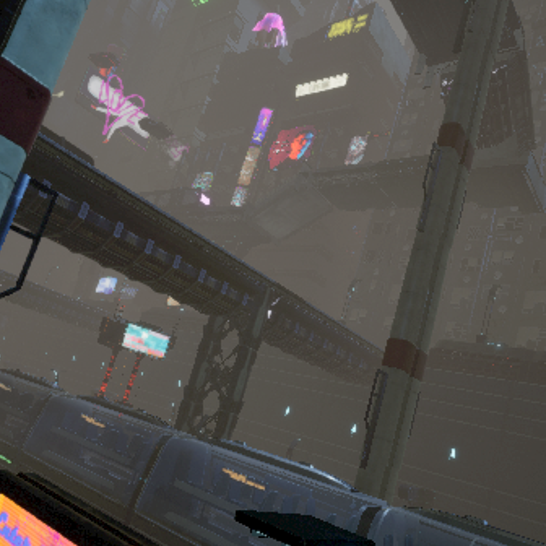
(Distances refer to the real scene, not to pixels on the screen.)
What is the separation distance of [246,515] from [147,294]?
234 ft

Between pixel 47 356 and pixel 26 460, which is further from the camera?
pixel 47 356

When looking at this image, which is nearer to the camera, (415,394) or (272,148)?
(415,394)

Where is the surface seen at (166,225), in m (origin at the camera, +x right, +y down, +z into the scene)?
(-3.97, -1.69, 20.25)

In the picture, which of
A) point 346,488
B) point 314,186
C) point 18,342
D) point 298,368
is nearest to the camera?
point 346,488

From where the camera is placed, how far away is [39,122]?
911cm

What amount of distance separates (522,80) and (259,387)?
26.5 m

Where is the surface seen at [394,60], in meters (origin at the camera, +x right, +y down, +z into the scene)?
(15.69, -26.59, 69.12)

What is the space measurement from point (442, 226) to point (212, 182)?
52664 millimetres

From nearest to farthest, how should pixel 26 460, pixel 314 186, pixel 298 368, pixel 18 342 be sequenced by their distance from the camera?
1. pixel 26 460
2. pixel 298 368
3. pixel 314 186
4. pixel 18 342

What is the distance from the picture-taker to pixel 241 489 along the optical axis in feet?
54.1

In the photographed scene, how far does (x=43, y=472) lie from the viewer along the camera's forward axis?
20752mm

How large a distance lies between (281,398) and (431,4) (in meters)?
26.0

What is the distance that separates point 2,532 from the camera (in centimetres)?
502

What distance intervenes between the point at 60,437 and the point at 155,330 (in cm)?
800

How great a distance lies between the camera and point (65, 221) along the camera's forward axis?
1734cm

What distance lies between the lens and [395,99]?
229ft

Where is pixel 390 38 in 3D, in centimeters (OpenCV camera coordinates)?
(1504, -2900, 6836)

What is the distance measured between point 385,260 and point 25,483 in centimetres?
4560

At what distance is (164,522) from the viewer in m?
17.7

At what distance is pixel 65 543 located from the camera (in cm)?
1856

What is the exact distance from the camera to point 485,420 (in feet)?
90.9

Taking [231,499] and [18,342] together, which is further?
[18,342]
